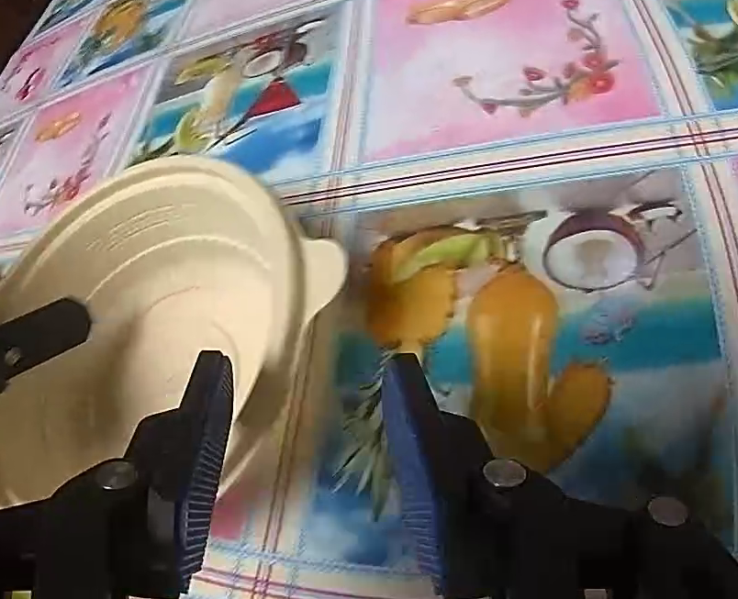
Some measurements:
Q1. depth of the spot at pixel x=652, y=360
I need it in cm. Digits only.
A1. 15.2

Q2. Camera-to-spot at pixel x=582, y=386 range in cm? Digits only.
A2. 15.7

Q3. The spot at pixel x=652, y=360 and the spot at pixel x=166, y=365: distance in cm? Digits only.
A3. 17.1

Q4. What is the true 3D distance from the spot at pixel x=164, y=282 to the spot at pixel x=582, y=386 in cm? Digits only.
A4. 16.1

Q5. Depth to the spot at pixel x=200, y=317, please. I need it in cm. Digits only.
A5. 21.0

